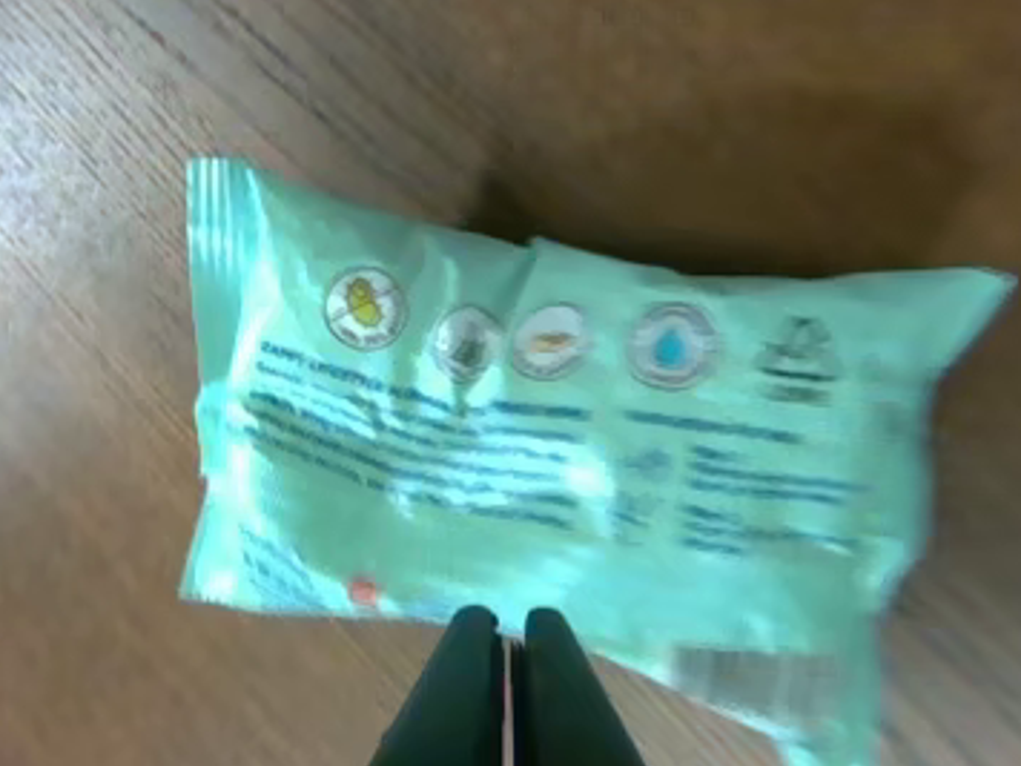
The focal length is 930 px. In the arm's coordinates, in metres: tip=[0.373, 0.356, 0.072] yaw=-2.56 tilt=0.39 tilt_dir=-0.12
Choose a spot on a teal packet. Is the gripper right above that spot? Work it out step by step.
Teal packet: at (523, 428)
Where the gripper would land: (596, 503)
Offset right in the picture ≈ -0.011 m
Offset up in the picture ≈ 0.011 m
Picture right, in the arm's axes = (cos(yaw), sin(yaw)) = (cos(-2.56), sin(-2.56)) = (-0.836, -0.549)
Picture up, in the arm's axes = (-sin(yaw), cos(yaw)) = (0.549, -0.836)
Move = offset right * picture right + offset up * picture up = -0.011 * (-0.836, -0.549) + 0.011 * (0.549, -0.836) = (0.015, -0.003) m
Target = tip + move = (0.373, 0.356) + (0.015, -0.003) = (0.388, 0.353) m
Distance to move = sqrt(0.015^2 + (-0.003)^2) = 0.015 m
Lined up (within 0.02 m)? 0.015 < 0.02, so yes
